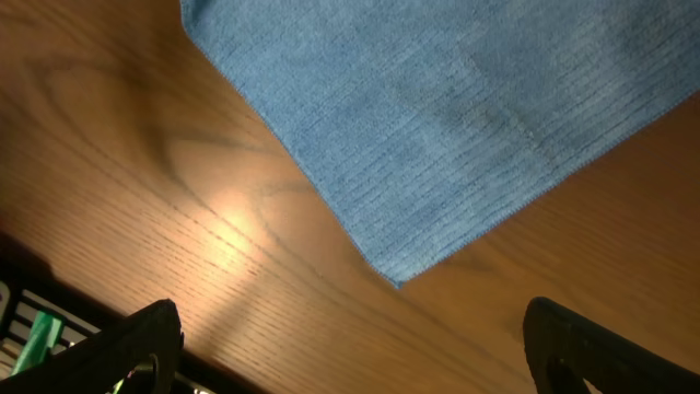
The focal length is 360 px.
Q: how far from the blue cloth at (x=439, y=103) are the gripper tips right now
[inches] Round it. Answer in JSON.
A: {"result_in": 8}
